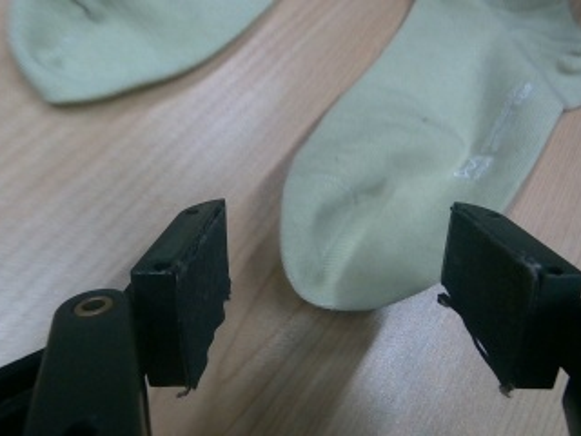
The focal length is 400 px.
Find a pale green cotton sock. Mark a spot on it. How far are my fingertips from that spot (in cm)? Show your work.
Where the fingertips would meet: pixel (335, 244), depth ≈ 11.4 cm
Pale green cotton sock: pixel (427, 140), depth ≈ 14.3 cm
Forward = object depth − fingertip depth = 14.3 − 11.4 = 2.9 cm
Right of the fingertips ≈ 3.6 cm
Down from the fingertips ≈ -3.6 cm
Total distance = √(forward² + right² + down²) = √(2.9² + 3.6² + (-3.6)²) = 5.9 cm
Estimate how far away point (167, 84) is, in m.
0.14
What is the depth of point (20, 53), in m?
0.13
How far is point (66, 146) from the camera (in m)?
0.12
